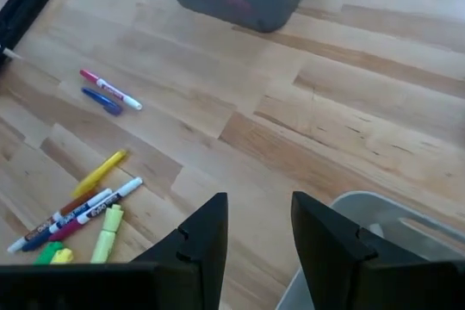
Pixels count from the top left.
If someone looks at a mirrored copy of this photo, which side, right or left, should they search for the blue pen at (40, 239)? Answer: Right
Between saying the blue pen at (40, 239) is on the photo's right and saying it is on the photo's left, which is the mistake, the second or the first? Answer: The first
If this image were split down the middle into two tiles, which tile would hold the red-and-white pen at (91, 77), right or left? Answer: Left
Which vertical edge of the picture, right or left, is nearest to the red-and-white pen at (91, 77)? Answer: Left
If the photo is rotated 90 degrees clockwise, which ends up farther left: the blue pen at (40, 239) or the red-and-white pen at (91, 77)? Answer: The blue pen
